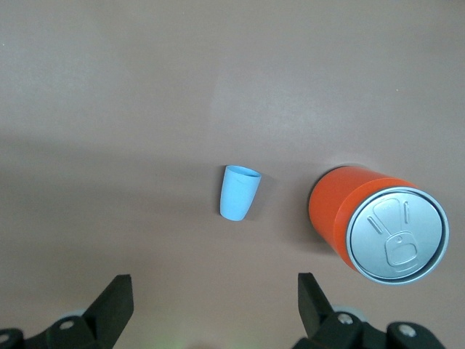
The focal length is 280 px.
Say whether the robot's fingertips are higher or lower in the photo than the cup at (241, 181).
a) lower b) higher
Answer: a) lower
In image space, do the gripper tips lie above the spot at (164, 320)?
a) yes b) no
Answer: a) yes
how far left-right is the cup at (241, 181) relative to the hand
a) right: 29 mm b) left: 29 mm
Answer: a) right: 29 mm
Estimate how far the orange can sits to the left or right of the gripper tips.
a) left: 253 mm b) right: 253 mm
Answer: b) right: 253 mm
